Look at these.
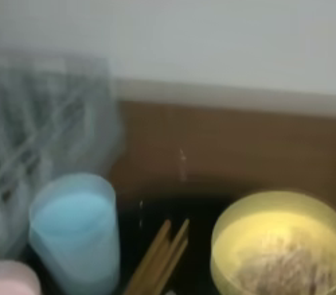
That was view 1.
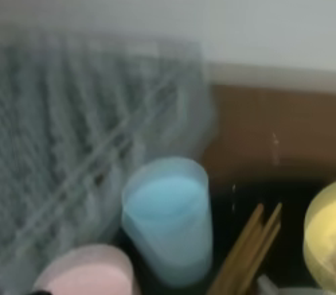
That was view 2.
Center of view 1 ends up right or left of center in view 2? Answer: Right.
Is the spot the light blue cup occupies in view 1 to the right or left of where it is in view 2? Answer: Left.
